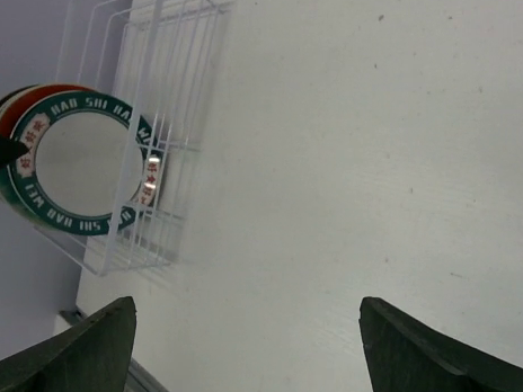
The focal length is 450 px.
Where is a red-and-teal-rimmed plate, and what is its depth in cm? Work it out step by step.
Pixel: (73, 133)
Opposite edges: (11, 135), (156, 189)
Size in the image = √((156 - 11)² + (189 - 135)²) = 155 px
Real size ≈ 20.2 cm
Depth = focal length · real size / size in the image = 450 · 20.2 / 155 = 58.6 cm
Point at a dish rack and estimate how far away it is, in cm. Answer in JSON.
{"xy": [136, 44], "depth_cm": 78.7}
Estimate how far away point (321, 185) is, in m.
0.454
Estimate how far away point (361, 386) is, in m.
0.399
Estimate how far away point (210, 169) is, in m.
0.595
